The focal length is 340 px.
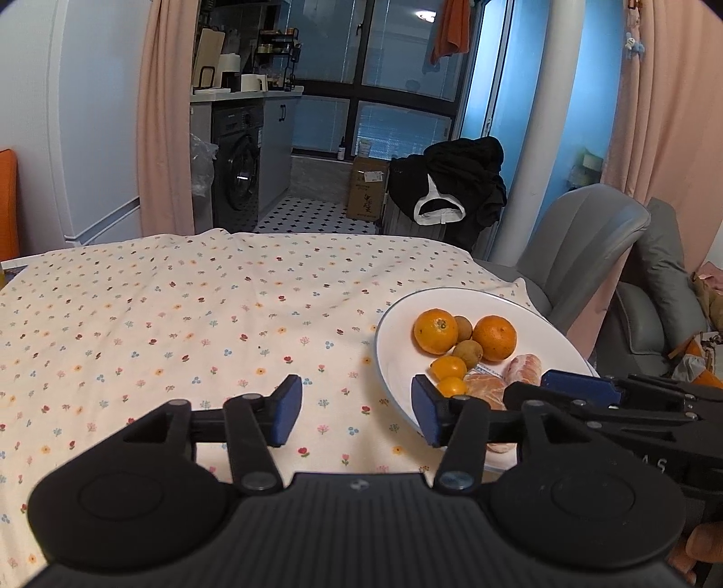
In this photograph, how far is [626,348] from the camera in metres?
0.938

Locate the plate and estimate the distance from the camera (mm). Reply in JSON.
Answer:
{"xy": [393, 362], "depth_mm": 258}

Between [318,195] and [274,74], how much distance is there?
1.111 meters

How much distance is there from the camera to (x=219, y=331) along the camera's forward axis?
282 mm

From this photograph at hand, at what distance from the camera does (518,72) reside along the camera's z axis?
126.8 cm

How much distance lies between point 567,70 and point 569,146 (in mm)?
299

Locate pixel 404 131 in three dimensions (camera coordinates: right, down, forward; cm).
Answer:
(37.2, -138.7, 246.1)

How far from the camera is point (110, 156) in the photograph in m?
0.733

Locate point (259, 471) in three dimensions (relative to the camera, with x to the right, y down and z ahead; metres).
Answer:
(-0.021, 0.036, 0.063)

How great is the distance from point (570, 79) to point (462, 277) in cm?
103.8

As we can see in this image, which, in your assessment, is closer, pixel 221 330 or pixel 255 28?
pixel 221 330

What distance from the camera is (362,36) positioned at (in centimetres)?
202.1

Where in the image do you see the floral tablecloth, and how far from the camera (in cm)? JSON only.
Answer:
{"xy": [181, 326], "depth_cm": 28.5}

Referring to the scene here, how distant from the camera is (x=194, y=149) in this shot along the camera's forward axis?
1.157m

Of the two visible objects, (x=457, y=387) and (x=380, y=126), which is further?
(x=380, y=126)

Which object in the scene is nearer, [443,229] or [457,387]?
[457,387]

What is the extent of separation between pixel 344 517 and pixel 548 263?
1.244 metres

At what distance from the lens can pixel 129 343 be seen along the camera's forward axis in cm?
25.2

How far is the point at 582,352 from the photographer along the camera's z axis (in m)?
1.072
